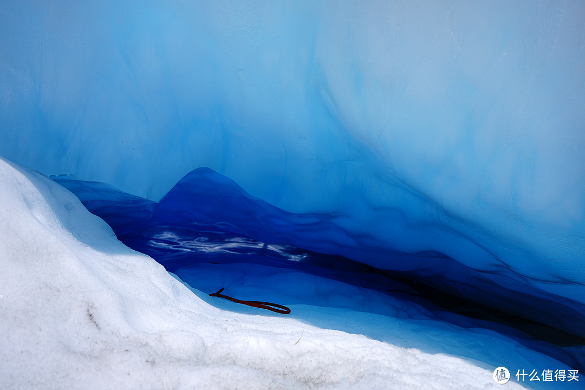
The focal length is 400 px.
- longest extent of the webbing sling loop: 0.45 m
